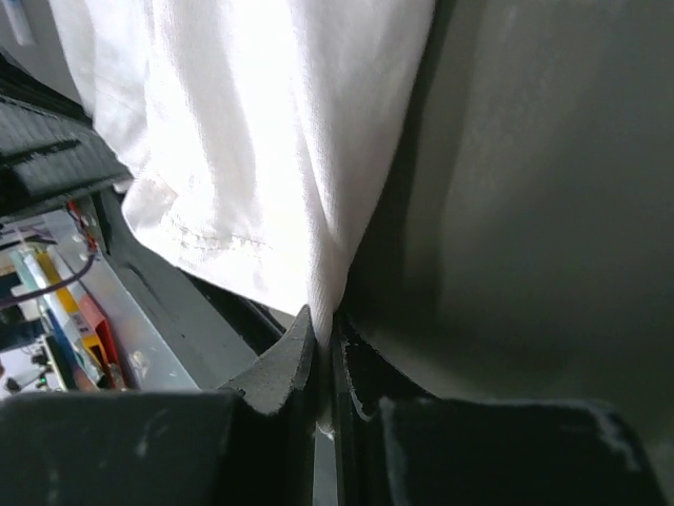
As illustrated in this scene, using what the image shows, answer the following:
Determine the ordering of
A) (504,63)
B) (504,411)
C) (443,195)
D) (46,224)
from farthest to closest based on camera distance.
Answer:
1. (46,224)
2. (443,195)
3. (504,63)
4. (504,411)

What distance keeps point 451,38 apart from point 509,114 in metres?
0.020

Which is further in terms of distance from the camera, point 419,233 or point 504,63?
point 419,233

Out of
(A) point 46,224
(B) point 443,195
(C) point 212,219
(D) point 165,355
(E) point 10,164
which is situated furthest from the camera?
(A) point 46,224

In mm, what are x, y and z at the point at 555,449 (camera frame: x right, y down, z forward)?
(17, 15, 31)

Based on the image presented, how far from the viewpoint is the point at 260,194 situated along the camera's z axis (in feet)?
0.449

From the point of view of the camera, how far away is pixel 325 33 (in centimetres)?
8.4

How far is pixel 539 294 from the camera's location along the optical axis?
0.300ft

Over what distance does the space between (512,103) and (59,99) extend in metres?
0.213

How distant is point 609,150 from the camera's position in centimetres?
7.1

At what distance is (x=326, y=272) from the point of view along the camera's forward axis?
0.368 feet

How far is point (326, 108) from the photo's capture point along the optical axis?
9.1 cm

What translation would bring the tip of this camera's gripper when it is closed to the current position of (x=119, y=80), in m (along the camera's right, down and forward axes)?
(-0.089, -0.095, 0.026)

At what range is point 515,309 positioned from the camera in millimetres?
98

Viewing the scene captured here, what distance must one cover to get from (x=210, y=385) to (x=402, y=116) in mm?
277

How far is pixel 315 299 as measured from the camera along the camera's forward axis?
0.378 ft

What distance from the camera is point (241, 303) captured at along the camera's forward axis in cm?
24.4

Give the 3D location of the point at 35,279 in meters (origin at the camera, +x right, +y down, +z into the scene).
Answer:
(-0.543, 0.042, 0.735)

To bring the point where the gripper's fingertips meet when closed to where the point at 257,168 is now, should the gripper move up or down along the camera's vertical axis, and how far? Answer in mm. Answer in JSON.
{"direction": "up", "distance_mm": 49}

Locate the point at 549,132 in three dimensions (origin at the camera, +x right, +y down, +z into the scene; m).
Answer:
(0.040, -0.023, 0.077)

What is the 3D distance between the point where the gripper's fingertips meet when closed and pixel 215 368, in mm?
171

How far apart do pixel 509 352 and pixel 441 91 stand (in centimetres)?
6.5

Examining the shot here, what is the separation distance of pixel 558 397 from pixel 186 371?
314mm

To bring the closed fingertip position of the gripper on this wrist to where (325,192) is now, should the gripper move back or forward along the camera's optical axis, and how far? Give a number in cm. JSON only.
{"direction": "back", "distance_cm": 4.8}

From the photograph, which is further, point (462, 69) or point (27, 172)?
point (27, 172)

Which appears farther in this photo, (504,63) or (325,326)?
(325,326)

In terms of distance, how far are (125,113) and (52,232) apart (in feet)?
1.970
